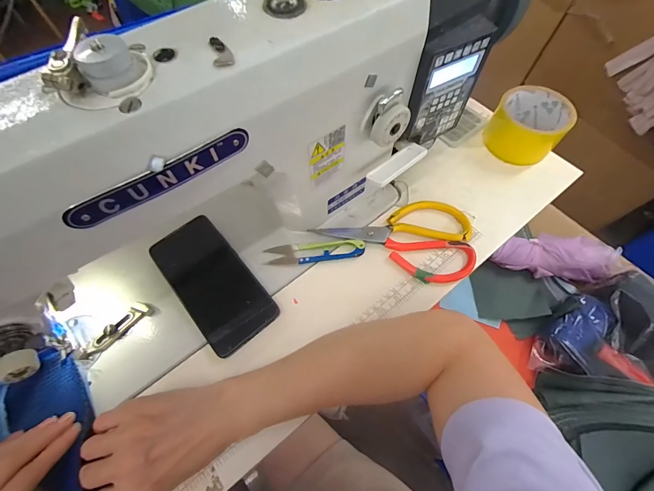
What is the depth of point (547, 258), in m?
0.54
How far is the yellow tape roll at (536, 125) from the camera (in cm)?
42.2
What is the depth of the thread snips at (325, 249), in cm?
37.0
